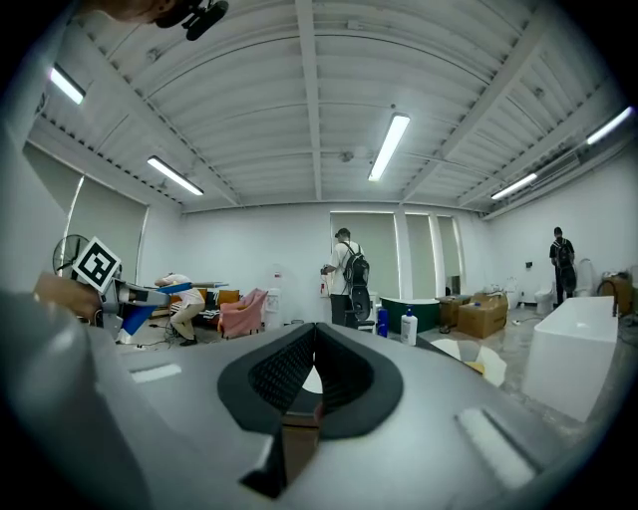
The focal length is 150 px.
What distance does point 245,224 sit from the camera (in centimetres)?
331.0

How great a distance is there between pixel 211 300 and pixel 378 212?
4.34 m

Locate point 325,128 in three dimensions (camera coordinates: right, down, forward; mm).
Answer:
(126, -1524, 1596)

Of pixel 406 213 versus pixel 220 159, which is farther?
pixel 406 213

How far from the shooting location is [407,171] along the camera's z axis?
7.661 ft

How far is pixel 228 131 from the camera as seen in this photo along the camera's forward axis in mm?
1496

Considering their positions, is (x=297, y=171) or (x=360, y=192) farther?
(x=360, y=192)

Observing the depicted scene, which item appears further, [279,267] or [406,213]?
[406,213]

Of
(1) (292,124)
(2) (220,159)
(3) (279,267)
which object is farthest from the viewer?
(3) (279,267)

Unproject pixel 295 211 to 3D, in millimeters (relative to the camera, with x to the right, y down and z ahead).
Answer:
(-449, -870, 3332)

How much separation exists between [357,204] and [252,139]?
97.98 inches

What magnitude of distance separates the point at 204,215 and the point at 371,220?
4206 mm

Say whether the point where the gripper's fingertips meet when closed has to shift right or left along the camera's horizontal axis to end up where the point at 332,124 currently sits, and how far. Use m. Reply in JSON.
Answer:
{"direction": "right", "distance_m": 0.214}

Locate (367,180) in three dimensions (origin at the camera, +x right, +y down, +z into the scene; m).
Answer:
(1.012, -1.355, 2.710)

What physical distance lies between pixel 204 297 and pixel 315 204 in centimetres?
330.4

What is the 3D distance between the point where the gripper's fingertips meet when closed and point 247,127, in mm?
2260

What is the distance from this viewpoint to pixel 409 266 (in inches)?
118.43

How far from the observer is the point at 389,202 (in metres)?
3.30

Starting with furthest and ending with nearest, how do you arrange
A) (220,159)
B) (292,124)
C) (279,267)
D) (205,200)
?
(205,200) > (279,267) > (220,159) > (292,124)

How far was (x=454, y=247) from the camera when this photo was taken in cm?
313.4

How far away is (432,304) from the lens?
230.4 centimetres

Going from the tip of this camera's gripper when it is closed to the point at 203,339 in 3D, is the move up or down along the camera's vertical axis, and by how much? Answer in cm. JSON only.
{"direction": "down", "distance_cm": 138.4}

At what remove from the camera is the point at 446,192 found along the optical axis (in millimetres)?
2794

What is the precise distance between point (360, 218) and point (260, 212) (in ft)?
7.60

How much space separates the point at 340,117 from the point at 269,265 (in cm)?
284.4

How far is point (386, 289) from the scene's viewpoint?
10.111 ft

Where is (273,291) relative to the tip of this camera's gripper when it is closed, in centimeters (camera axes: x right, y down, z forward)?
(-76.6, 71.1, 257.5)
